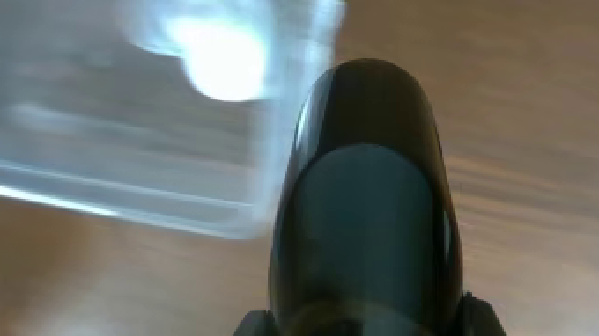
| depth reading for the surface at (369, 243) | 9.3 cm |
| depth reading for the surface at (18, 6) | 39.0 cm |
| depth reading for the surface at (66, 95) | 38.9 cm |
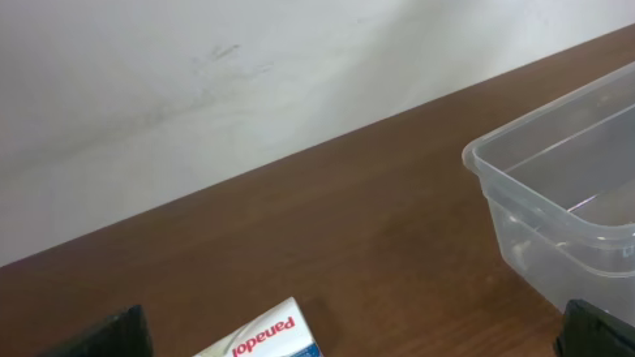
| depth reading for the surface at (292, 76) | 58.7 cm |
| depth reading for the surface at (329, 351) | 30.8 cm |
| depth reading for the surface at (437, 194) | 42.0 cm |
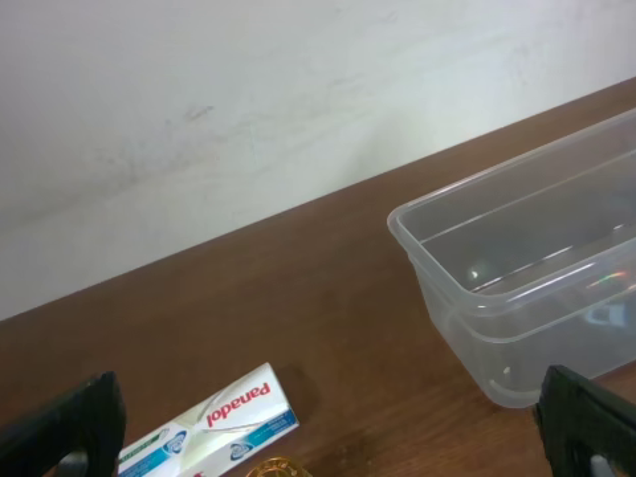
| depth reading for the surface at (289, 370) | 35.3 cm |
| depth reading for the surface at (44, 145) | 54.4 cm |
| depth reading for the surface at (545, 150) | 30.0 cm |
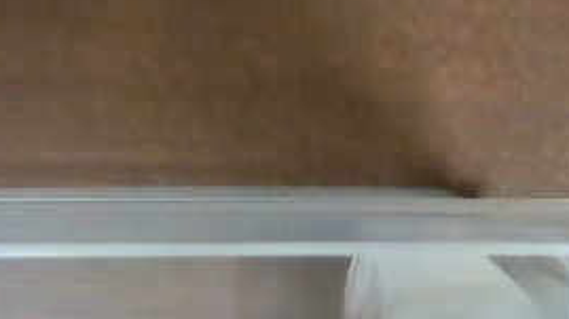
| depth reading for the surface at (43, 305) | 18.9 cm |
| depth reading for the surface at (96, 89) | 18.2 cm |
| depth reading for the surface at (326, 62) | 17.7 cm |
